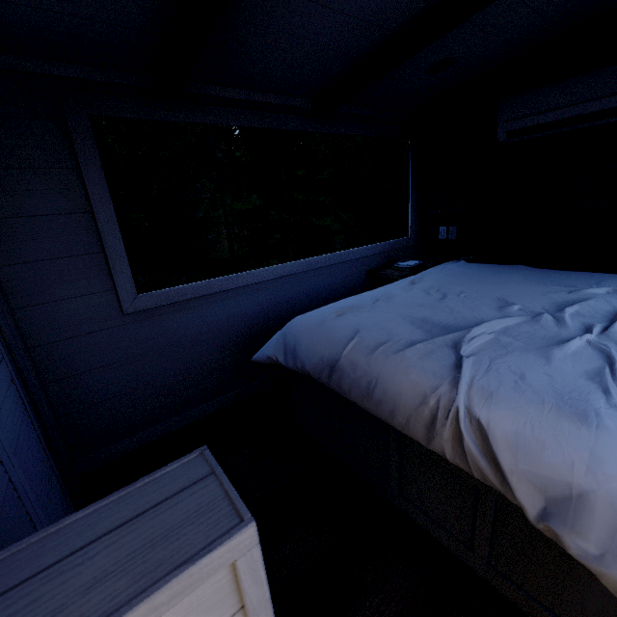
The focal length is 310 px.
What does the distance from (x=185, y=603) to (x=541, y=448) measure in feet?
3.04

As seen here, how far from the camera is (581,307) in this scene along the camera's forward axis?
156 cm

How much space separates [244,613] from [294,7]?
2.08m

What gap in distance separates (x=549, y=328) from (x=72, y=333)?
2438 millimetres

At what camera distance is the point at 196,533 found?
44cm

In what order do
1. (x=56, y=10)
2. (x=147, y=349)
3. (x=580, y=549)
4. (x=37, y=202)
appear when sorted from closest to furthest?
1. (x=580, y=549)
2. (x=56, y=10)
3. (x=37, y=202)
4. (x=147, y=349)

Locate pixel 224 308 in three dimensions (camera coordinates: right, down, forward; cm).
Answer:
(-62, 0, 227)

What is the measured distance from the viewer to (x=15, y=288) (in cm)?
157

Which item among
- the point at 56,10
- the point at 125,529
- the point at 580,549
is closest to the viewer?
the point at 125,529

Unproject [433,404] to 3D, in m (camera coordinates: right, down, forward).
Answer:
(0.44, 0.34, 1.10)

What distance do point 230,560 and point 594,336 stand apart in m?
1.55

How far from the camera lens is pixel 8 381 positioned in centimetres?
121

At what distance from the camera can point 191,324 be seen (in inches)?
84.4

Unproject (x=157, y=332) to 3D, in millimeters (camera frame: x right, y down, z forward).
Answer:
(-988, 155, 2020)

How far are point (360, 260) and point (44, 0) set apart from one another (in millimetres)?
2498

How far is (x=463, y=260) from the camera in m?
2.82

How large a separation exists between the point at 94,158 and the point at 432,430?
6.80 feet

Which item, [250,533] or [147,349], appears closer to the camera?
[250,533]

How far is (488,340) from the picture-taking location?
52.1 inches

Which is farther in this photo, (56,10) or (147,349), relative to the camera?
(147,349)

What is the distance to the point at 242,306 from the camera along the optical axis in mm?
2355

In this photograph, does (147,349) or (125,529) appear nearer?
(125,529)

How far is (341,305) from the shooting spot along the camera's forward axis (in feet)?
6.48
